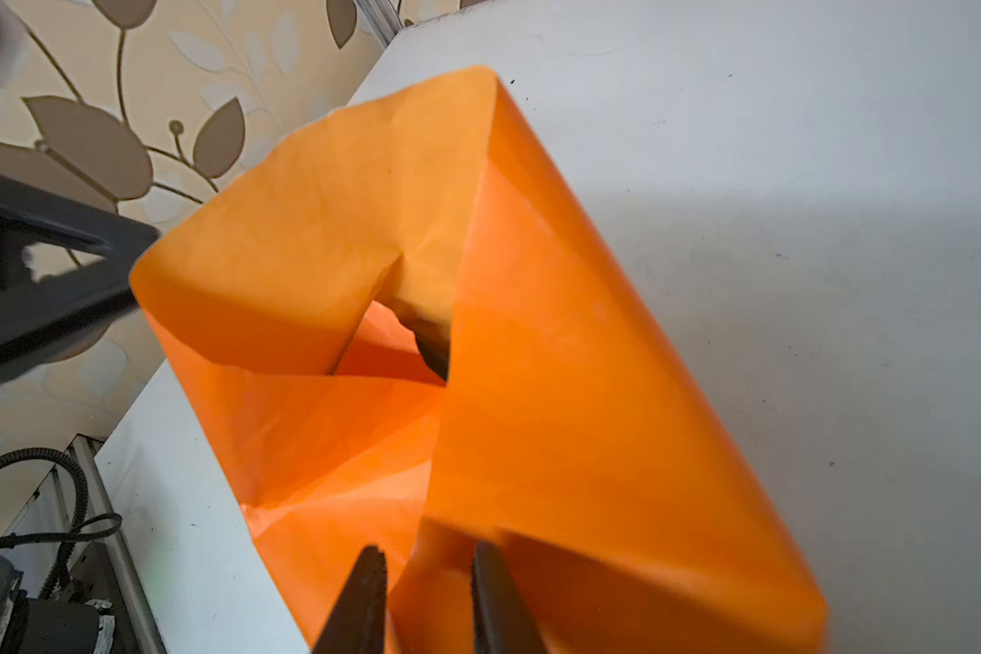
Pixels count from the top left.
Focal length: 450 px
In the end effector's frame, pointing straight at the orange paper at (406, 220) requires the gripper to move up.
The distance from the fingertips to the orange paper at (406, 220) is 8.8 cm.
